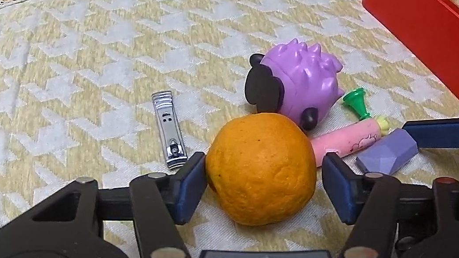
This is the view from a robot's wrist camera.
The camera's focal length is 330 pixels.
**Question:** To start with the leftmost of the two items in the image, which should the arm pick up, the nail clipper or the purple spiky toy?
**Answer:** the nail clipper

**Question:** If a bug swapped left and right in a detector, which object would it wrongly call the left one, the orange near 262,168 or the nail clipper?
**Answer:** the orange

**Question:** Reading the photo left to right like a line of English text, do you come to the purple spiky toy after or before the photo's centre?
**Answer:** after

